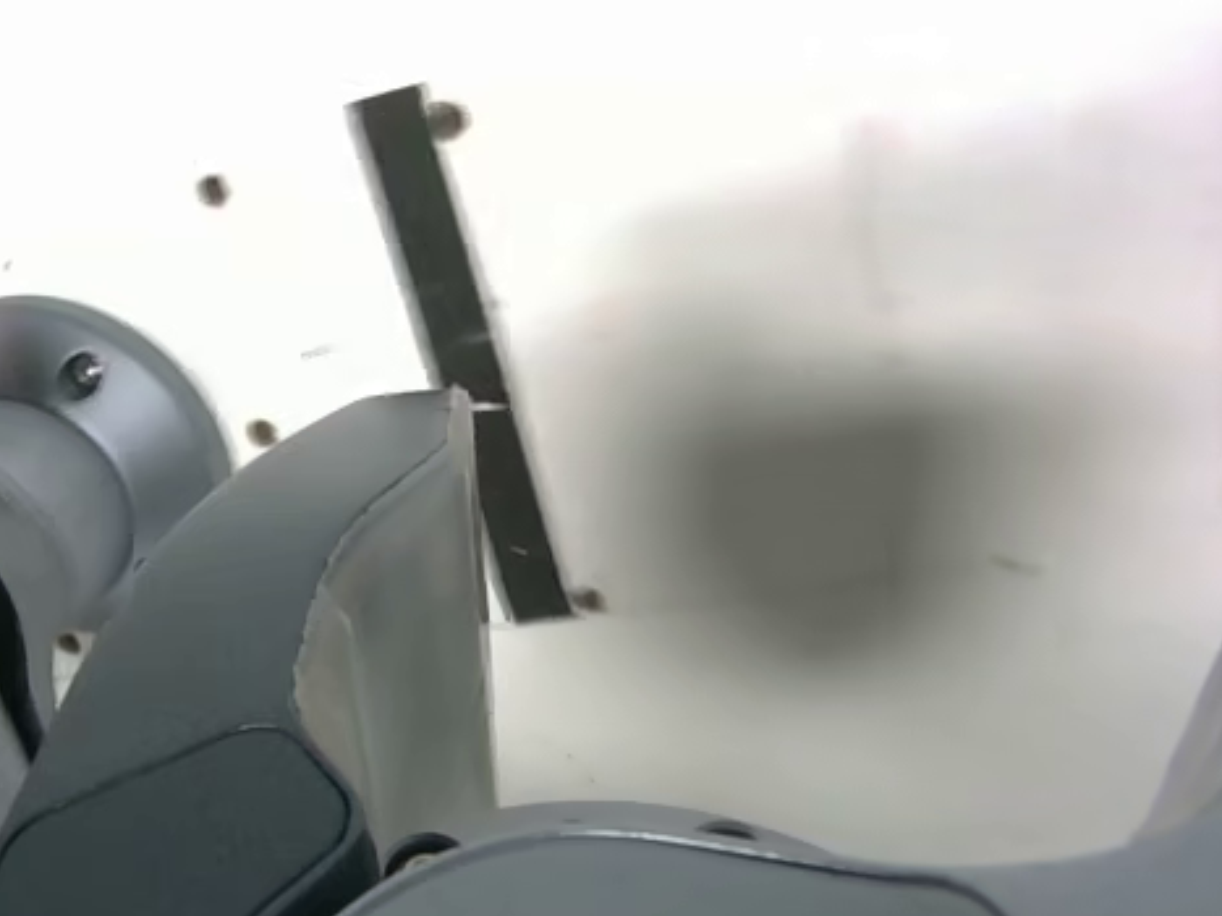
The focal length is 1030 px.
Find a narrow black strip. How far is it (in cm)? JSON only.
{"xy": [391, 121], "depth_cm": 24.3}
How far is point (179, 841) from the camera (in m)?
0.067
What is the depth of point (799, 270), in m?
0.241
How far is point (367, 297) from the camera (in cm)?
26.4
